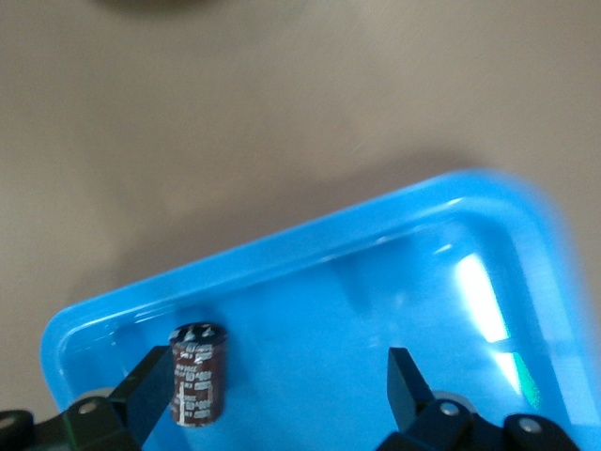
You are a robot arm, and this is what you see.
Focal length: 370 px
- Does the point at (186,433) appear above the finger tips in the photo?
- No.
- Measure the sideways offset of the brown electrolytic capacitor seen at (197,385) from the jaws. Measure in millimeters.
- Left: 43 millimeters.
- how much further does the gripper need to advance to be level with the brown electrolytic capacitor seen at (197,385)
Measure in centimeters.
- ~1.6 centimeters.
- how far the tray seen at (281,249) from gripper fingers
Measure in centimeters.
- ~5.4 centimeters.
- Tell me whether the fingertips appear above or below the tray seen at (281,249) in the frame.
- Below.
